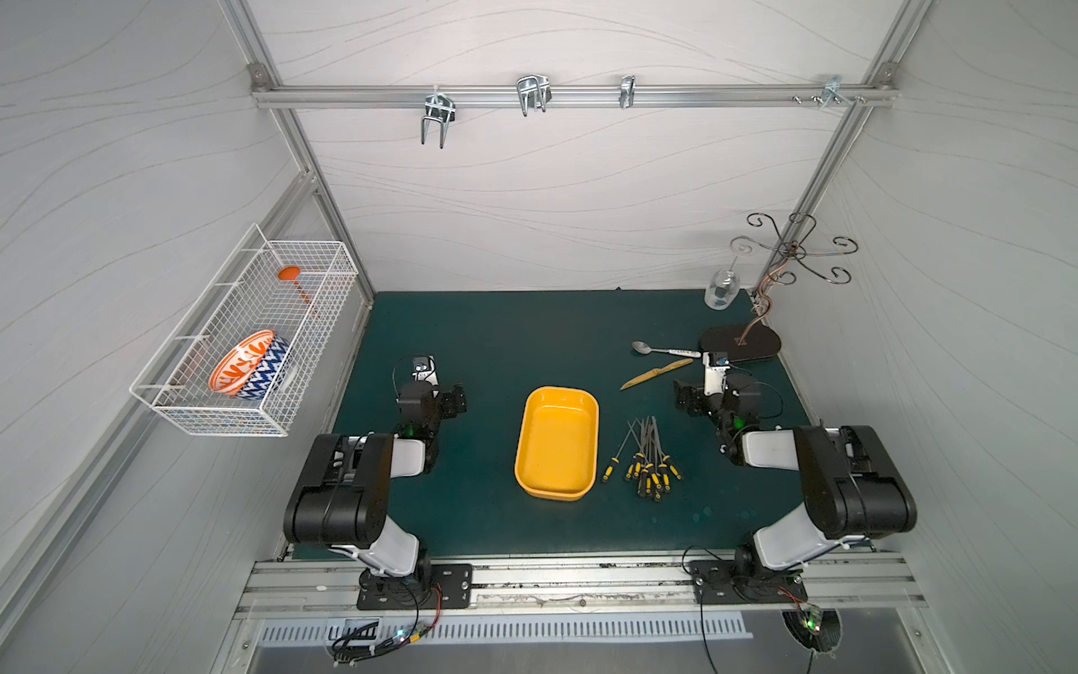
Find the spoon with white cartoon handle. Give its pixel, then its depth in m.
(636, 346), 1.095 m
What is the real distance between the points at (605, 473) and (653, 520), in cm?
12.9
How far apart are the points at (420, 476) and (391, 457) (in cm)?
16.8
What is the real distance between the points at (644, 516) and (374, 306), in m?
0.922
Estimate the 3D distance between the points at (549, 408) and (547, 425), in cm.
4.4
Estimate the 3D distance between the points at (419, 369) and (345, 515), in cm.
38.8
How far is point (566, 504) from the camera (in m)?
0.844
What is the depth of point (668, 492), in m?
0.860
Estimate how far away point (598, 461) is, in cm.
84.0
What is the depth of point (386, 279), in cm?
122.1
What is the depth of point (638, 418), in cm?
96.9
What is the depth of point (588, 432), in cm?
93.4
